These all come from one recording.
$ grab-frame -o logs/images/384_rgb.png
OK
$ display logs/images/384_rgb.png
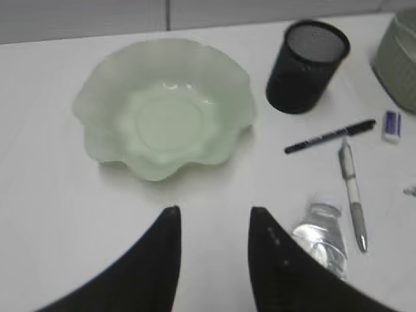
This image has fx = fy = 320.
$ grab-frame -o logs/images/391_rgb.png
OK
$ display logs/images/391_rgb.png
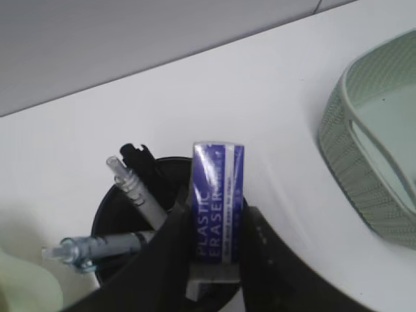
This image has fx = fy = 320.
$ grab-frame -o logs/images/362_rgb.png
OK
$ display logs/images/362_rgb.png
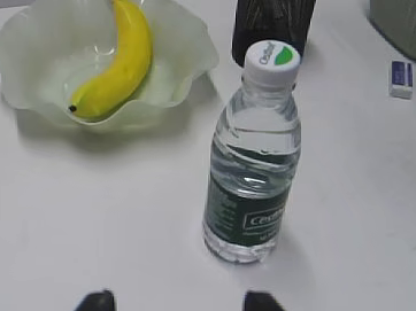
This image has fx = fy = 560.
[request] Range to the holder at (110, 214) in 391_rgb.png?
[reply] 17.4 centimetres
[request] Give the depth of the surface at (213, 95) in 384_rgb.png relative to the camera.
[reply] 44.8 centimetres
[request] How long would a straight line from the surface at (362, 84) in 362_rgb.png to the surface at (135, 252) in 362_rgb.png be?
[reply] 31.8 centimetres
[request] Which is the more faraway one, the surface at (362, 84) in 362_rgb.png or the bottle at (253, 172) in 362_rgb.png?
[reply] the surface at (362, 84) in 362_rgb.png
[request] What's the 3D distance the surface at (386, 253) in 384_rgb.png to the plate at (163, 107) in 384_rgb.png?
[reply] 32.1 centimetres
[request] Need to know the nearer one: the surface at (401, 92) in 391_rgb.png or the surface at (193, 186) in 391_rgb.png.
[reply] the surface at (193, 186) in 391_rgb.png
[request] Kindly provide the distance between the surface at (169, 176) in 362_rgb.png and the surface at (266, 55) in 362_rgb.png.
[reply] 19.1 centimetres
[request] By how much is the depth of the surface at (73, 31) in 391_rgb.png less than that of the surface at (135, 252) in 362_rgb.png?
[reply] 18.6 centimetres
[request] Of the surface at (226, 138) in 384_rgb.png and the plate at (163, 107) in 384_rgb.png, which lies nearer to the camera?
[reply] the surface at (226, 138) in 384_rgb.png
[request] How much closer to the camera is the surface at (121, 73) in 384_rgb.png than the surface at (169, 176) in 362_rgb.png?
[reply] 6.9 centimetres
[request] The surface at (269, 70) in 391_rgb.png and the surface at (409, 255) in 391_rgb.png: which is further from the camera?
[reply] the surface at (269, 70) in 391_rgb.png
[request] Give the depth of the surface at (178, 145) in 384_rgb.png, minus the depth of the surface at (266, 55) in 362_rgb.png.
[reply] 7.7 centimetres
